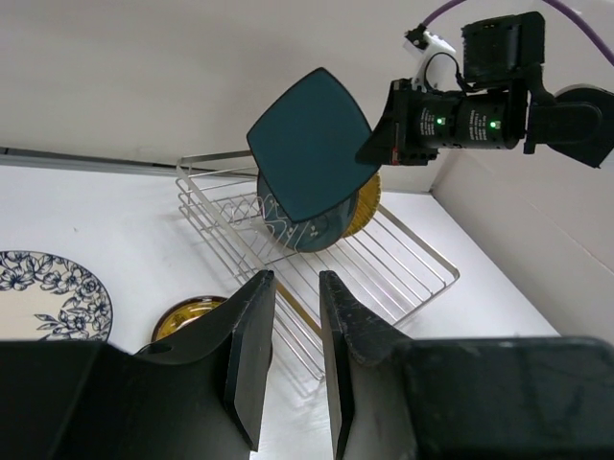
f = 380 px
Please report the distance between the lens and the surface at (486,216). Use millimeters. Approximately 979 mm.
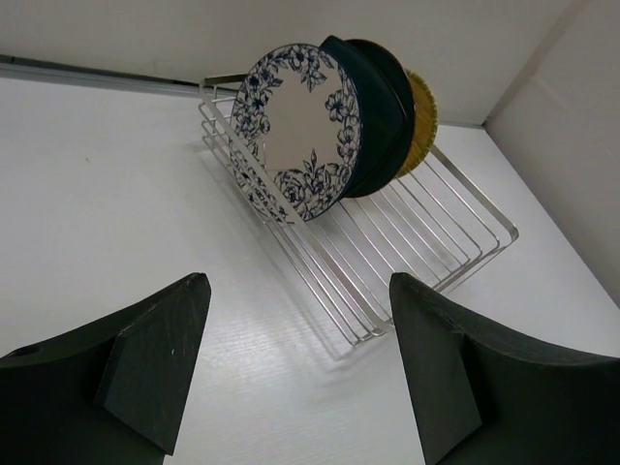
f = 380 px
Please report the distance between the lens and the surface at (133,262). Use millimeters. Approximately 429 mm.
